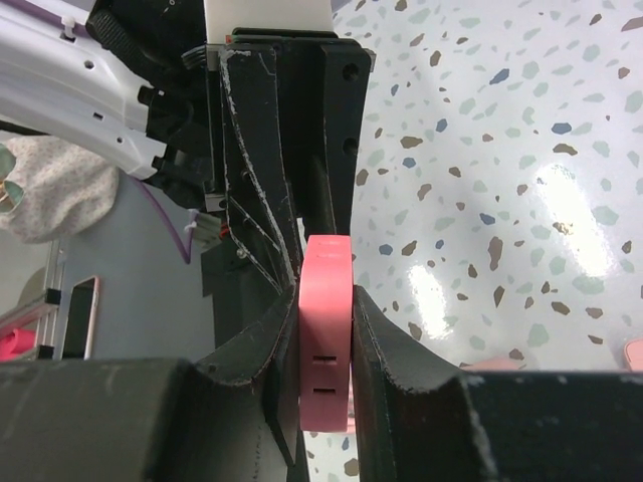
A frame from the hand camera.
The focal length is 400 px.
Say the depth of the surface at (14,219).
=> 25.3 inches, roughly.
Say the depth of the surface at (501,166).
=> 14.7 inches, roughly.
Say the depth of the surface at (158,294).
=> 23.2 inches, roughly.
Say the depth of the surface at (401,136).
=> 17.6 inches, roughly.
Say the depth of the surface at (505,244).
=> 13.8 inches, roughly.
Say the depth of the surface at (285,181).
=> 6.8 inches, roughly.
